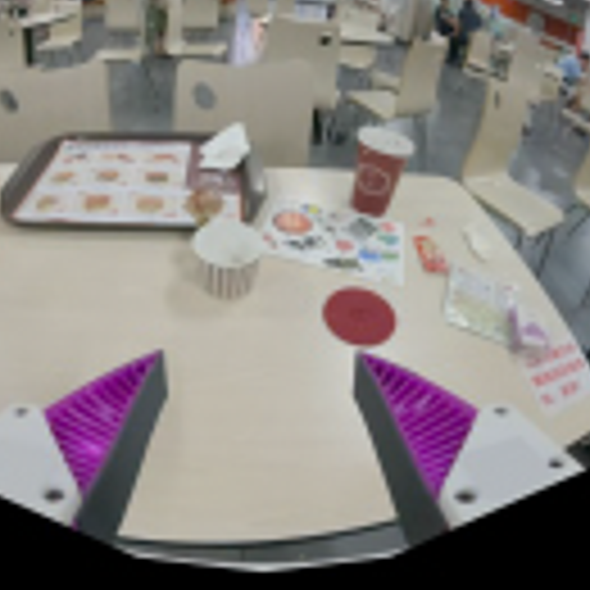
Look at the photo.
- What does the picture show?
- A gripper with purple ribbed fingers is over a pale restaurant table littered with cups, a tray, papers and wrappers.
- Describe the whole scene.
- A pale table in what looks like a fast-food dining area holds a dark tray with a printed liner, a tall dark red cup, a short whitish striped cup, a flat red disc, and scattered papers and wrappers. Two gripper fingers with purple ribbed inner faces reach in from the bottom. Behind the table are pale chairs, more tables and a grey floor.
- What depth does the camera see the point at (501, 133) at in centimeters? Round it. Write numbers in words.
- One hundred forty-one centimetres
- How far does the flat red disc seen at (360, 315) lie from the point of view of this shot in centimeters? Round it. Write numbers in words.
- Forty-eight centimetres
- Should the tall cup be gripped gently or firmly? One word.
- Gently
